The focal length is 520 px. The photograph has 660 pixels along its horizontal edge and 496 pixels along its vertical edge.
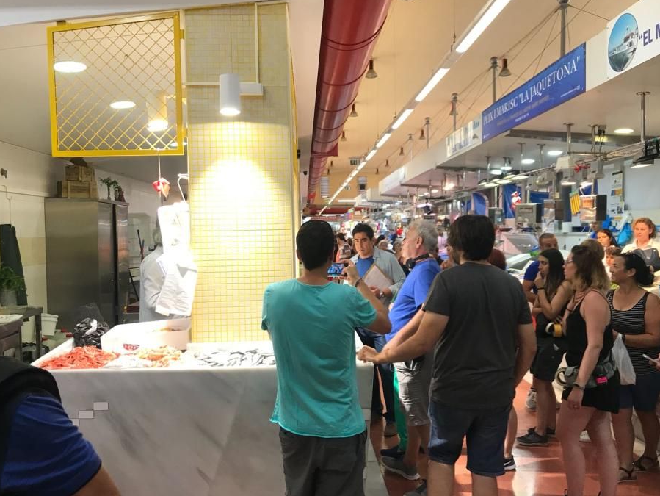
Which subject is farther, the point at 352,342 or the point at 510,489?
the point at 510,489

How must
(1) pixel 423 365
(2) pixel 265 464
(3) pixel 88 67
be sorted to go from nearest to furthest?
(2) pixel 265 464
(1) pixel 423 365
(3) pixel 88 67

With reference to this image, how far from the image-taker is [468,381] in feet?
7.79

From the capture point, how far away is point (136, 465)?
278 centimetres

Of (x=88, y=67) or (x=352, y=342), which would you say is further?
(x=88, y=67)

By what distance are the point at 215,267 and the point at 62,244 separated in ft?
16.3

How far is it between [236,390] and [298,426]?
2.72 ft

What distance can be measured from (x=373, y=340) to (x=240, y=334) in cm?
135

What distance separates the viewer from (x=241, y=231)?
3.42 metres

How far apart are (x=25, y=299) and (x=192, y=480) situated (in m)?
4.65

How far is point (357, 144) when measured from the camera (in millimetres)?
19682

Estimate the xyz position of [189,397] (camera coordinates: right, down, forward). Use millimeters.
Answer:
(-744, 791, 2777)

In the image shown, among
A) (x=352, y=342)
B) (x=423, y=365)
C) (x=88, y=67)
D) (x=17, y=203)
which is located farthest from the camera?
(x=17, y=203)

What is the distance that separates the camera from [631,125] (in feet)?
23.9

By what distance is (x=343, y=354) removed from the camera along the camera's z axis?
207 centimetres

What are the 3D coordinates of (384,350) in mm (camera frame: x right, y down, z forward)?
(272, 515, 2613)

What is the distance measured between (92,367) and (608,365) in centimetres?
288

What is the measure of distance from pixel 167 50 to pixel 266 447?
10.2 feet

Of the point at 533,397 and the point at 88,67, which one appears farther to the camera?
the point at 533,397

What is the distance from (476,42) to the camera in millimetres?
8615

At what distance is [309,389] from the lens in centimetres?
205

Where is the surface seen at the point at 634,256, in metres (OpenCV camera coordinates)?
(2.01, 0.06, 3.43)

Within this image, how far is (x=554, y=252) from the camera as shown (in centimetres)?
416
